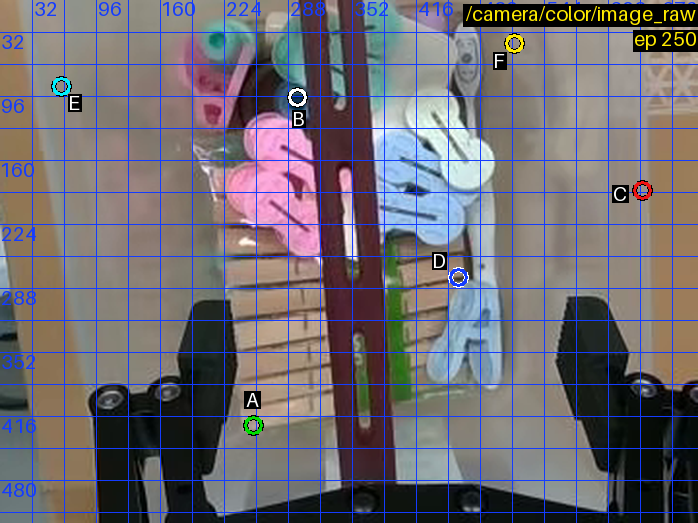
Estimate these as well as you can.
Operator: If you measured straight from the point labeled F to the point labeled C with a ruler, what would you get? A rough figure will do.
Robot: approximately 164 mm
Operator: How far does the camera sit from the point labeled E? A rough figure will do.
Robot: approximately 241 mm
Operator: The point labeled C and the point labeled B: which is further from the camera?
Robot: the point labeled B
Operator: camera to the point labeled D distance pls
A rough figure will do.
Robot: approximately 395 mm
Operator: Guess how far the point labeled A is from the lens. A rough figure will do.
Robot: approximately 400 mm
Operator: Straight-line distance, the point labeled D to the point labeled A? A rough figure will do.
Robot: approximately 132 mm
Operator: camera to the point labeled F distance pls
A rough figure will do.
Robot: approximately 387 mm
